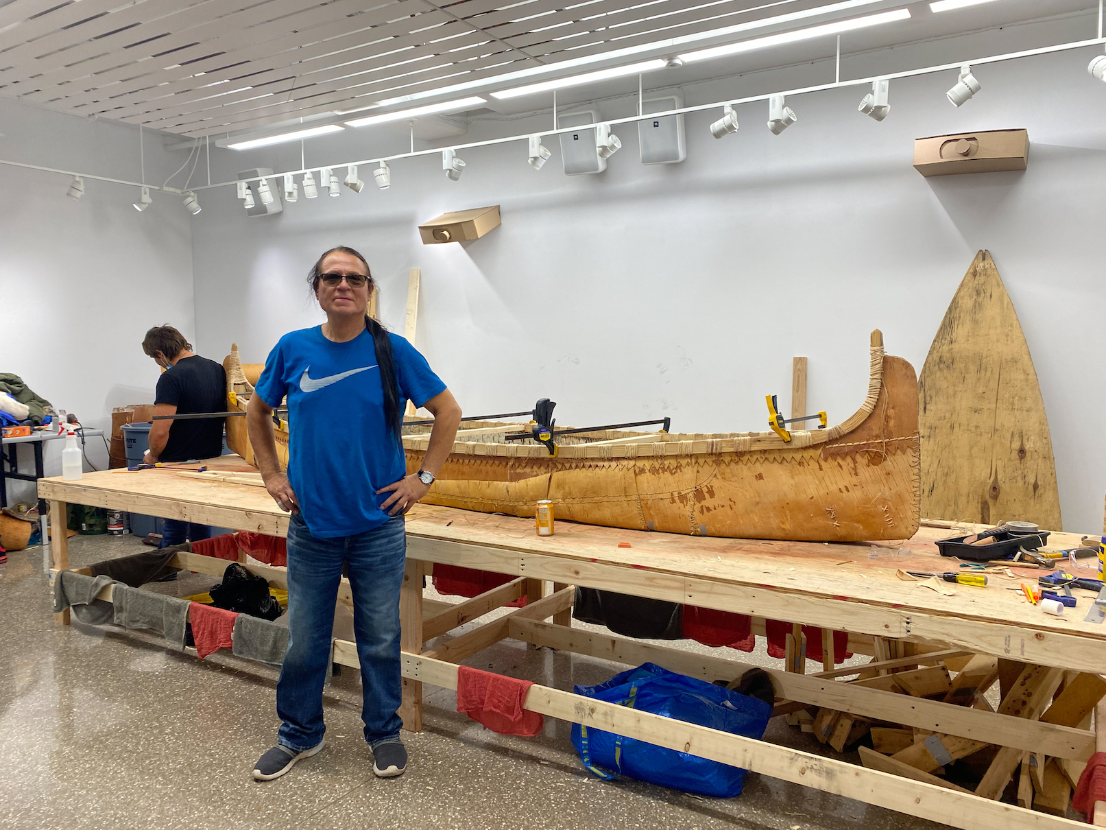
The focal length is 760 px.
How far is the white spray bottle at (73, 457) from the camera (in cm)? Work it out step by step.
Edges: (71, 430), (72, 480)
True span ≈ 27.3 cm
Apparent span = √((72 - 71)² + (480 - 430)²) = 50 px
Depth = focal length × true span / apparent span = 760 × 27.3 / 50 = 415.0 cm
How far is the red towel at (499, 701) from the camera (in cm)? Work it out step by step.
Edges: (457, 695), (542, 715)
True span ≈ 30.1 cm
Apparent span = √((542 - 457)² + (715 - 695)²) = 87 px
Depth = focal length × true span / apparent span = 760 × 30.1 / 87 = 262.9 cm
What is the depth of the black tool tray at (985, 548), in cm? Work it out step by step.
Edges: (938, 548), (1049, 533)
True span ≈ 34.4 cm
Apparent span = √((1049 - 938)² + (548 - 533)²) = 112 px
Depth = focal length × true span / apparent span = 760 × 34.4 / 112 = 233.4 cm
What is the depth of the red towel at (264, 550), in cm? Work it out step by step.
Edges: (238, 544), (286, 553)
True span ≈ 28.1 cm
Apparent span = √((286 - 238)² + (553 - 544)²) = 49 px
Depth = focal length × true span / apparent span = 760 × 28.1 / 49 = 435.8 cm
